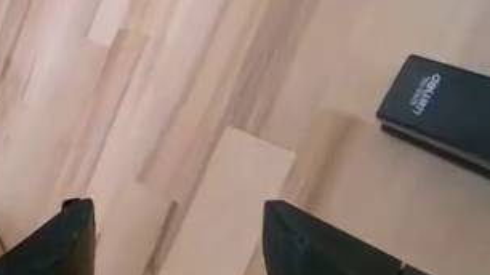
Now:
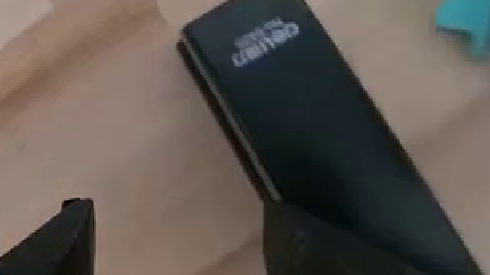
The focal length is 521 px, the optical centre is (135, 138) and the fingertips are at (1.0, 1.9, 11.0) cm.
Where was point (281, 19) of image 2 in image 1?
[426, 77]
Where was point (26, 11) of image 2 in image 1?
[281, 165]
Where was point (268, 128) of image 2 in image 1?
[477, 138]
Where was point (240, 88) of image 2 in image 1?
[430, 124]
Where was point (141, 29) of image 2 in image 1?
[353, 134]
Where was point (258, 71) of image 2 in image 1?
[433, 109]
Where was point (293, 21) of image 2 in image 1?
[435, 73]
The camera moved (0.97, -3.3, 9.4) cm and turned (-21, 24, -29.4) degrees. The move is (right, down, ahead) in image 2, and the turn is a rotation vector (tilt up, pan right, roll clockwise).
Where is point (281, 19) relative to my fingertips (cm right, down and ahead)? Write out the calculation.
In image 1: (426, 77)
Lens distortion: too large to triangulate
Depth by eye ≈ 12.1 cm
Right of the camera = (x - centre x) × depth / focal length = (281 - 135) × 12.1 / 521 = 3.4 cm
Down from the camera = (y - centre y) × depth / focal length = (19 - 138) × 12.1 / 521 = -2.8 cm
From the fingertips = (right, down, depth) - fingertips = (3.4, -2.8, 12.1) - (1.0, 1.9, 11.0) = (2.4, -4.7, 1.1) cm
Between the fingers? no
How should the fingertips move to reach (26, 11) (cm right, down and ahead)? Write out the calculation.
In image 1: (281, 165)
Lens distortion: small
Without the rotation = (281, 165) rotated by (21, -24, 29.4) degrees = (84, -10)
Shift in x = 84 - 26 = 58 px
Pixels from centre = 84 - 135 = -51 px
Depth = (focal length × move right - pixels from centre × move ahead) / shift = (521 × 0.97 - (-51) × 9.4) / 58 = (505.37 - (-479.4)) / 58 = 984.77 / 58 = 17.0 cm
Right of the camera = (x - centre x) × depth / focal length = (26 - 135) × 17.0 / 521 = -3.6 cm
Down from the camera = (y - centre y) × depth / focal length = (11 - 138) × 17.0 / 521 = -4.1 cm
From the fingertips = (right, down, depth) - fingertips = (-3.6, -4.1, 17.0) - (1.0, 1.9, 11.0) = (-4.6, -6.0, 6.0) cm
Between the fingers? no
